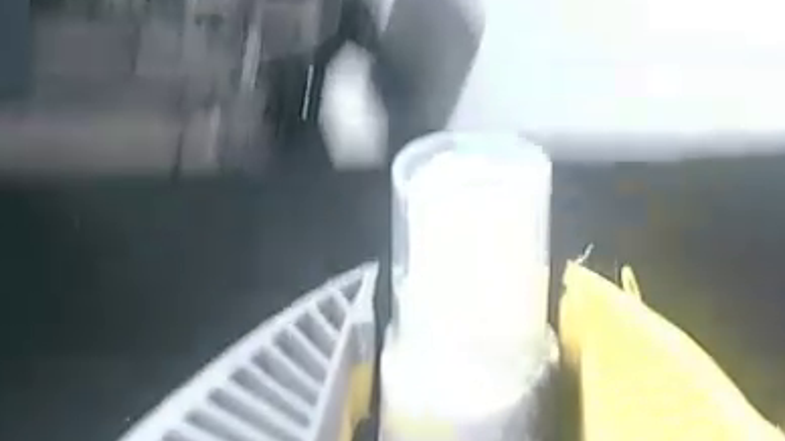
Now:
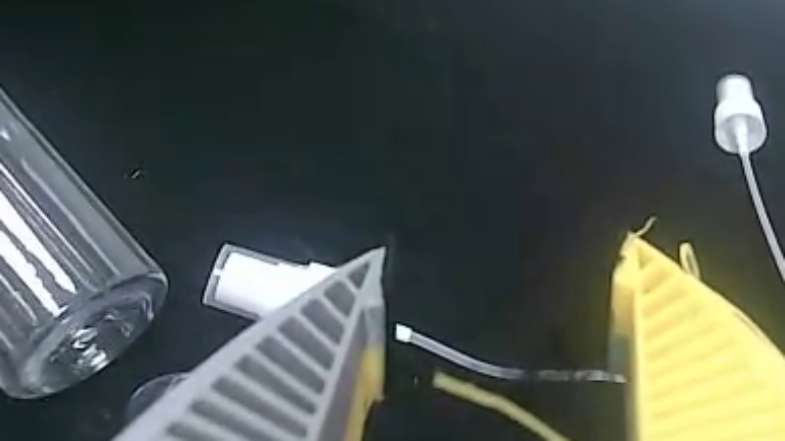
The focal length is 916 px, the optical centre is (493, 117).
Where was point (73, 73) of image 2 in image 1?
out of view
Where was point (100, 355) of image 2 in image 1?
out of view
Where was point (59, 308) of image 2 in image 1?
out of view
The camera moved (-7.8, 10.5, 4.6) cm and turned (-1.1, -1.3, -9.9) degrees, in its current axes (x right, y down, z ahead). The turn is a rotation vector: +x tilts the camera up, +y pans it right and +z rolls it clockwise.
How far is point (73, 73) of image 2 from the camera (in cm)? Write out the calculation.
Same point in image 1: out of view, so can't triangulate
Depth ~ 30.1 cm
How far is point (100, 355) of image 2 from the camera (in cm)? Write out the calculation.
Same point in image 1: out of view, so can't triangulate
Depth ~ 22.8 cm
